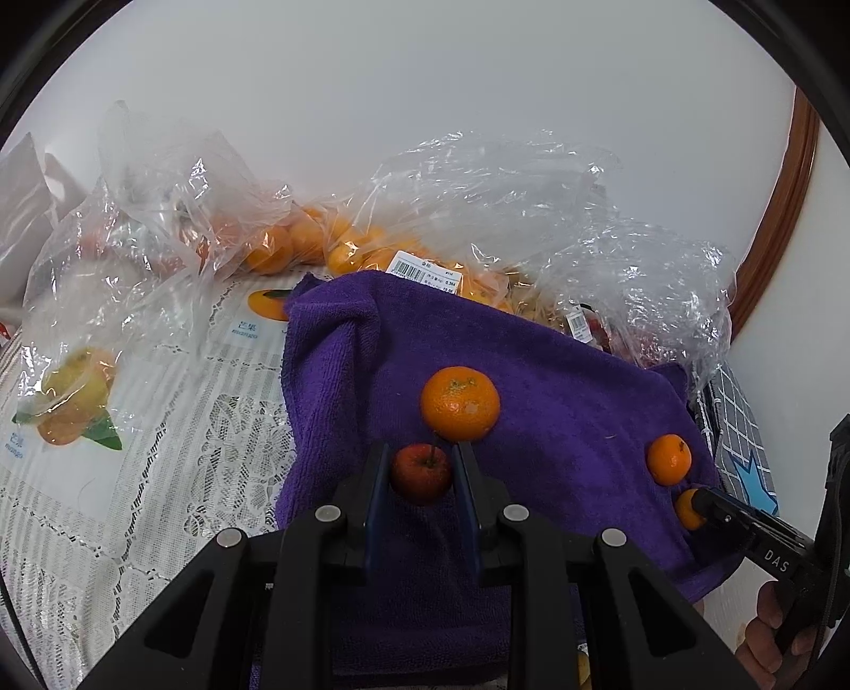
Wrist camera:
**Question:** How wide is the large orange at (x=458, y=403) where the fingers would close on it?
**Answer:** 4.1 centimeters

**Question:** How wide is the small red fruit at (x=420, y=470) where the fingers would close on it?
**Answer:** 2.3 centimeters

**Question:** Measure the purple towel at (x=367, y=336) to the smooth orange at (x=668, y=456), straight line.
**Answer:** 23.9 centimeters

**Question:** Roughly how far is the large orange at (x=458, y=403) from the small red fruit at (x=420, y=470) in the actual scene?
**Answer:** 5.3 centimeters

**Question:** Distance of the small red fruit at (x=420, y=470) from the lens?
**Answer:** 11.1 centimeters

